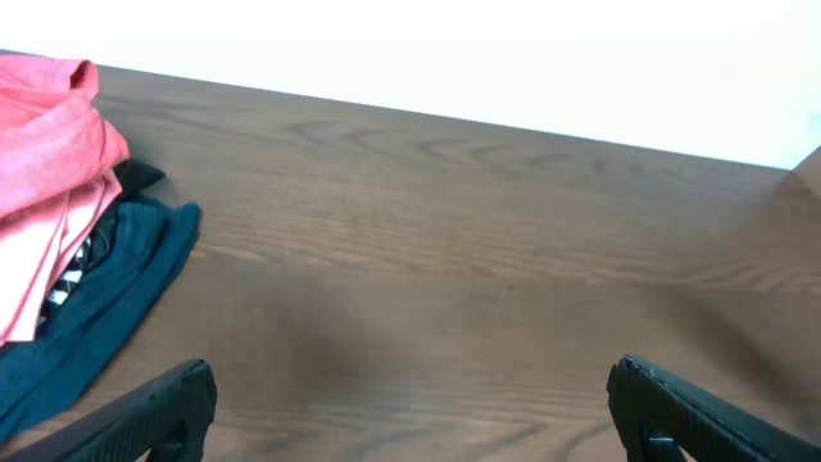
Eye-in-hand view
### Along the line the hand is pointing, how far ahead of the fingertips does the navy garment located at column 53, row 366 lie in metres? Roughly is fine. Format: JSON
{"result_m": 0.17}

### From the wrist camera view, is the navy garment located at column 53, row 366 on the gripper's left side? Format: JSON
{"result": true}

